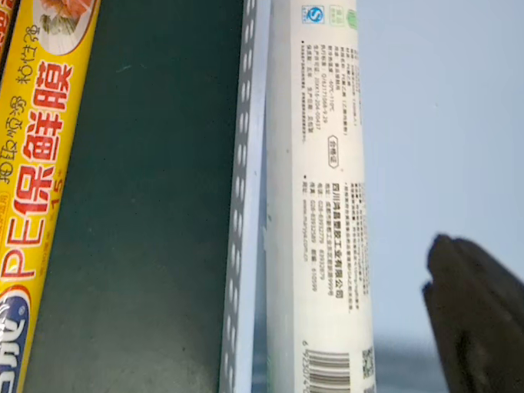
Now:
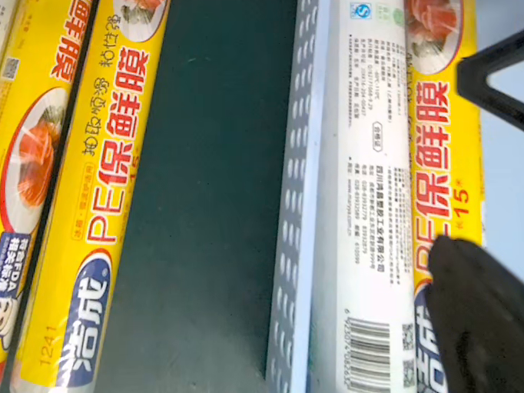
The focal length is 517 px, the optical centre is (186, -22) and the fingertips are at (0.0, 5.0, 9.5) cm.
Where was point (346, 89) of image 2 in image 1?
[299, 101]
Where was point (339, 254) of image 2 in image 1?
[295, 281]
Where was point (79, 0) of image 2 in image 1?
out of view
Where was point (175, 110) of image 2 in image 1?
[104, 126]
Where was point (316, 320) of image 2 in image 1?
[266, 350]
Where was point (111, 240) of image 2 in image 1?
[29, 274]
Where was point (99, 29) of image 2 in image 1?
[17, 41]
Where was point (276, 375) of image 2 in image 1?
out of view
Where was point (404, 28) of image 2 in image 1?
[357, 29]
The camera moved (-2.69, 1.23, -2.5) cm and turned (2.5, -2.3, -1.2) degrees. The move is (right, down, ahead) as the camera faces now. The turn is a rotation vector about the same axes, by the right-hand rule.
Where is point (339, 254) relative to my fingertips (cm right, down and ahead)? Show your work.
In image 1: (295, 281)
Lens distortion: small
Without the rotation = (295, 281) rotated by (-2.5, 2.3, 1.2) degrees = (313, 318)
Parallax in y = 318 - 254 = 64 px
Pixels from centre = 318 - (-22) = 340 px
Depth = (focal length * move down - pixels from centre * move ahead) / parallax = (517 * 1.23 - 340 * (-2.5)) / 64 = (635.91 - (-850)) / 64 = 1485.91 / 64 = 23.2 cm
Right of the camera ≈ 6.9 cm
Down from the camera ≈ 11.6 cm
From the fingertips = (right, down, depth) - fingertips = (6.9, 11.6, 23.2) - (0.0, 5.0, 9.5) = (6.9, 6.6, 13.7) cm
Between the fingers? no
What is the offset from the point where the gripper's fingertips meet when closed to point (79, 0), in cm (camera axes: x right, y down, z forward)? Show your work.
In image 1: out of view, so can't triangulate
Depth by eye ≈ 28.6 cm
Right of the camera = (x - centre x) * depth / focal length = (79 - 186) * 28.6 / 517 = -5.9 cm
Down from the camera = (y - centre y) * depth / focal length = (0 - (-22)) * 28.6 / 517 = 1.2 cm
From the fingertips = (right, down, depth) - fingertips = (-5.9, 1.2, 28.6) - (0.0, 5.0, 9.5) = (-5.9, -3.8, 19.1) cm
Between the fingers? no
